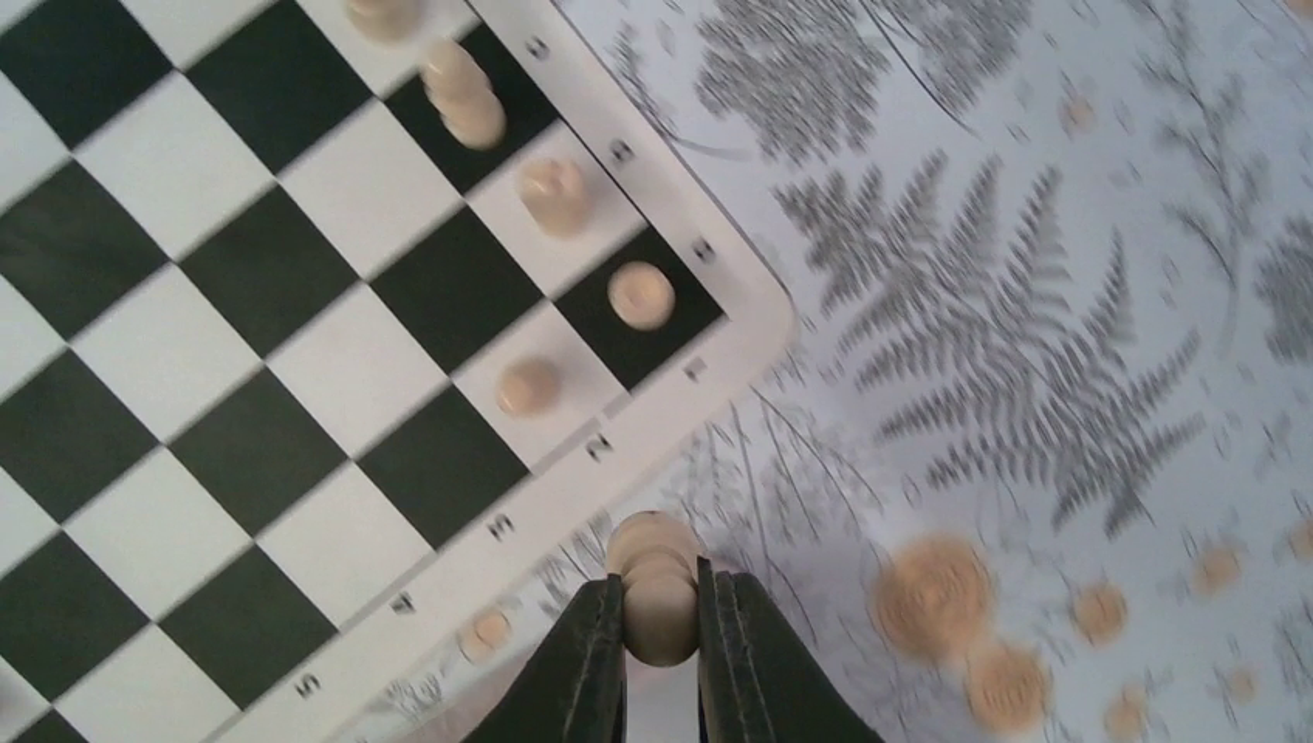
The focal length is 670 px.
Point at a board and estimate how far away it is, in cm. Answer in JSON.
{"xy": [285, 271], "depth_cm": 18.8}
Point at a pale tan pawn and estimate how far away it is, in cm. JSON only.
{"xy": [457, 85], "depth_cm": 15.6}
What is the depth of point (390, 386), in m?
0.193
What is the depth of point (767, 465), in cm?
20.4
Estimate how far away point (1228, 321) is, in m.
0.214
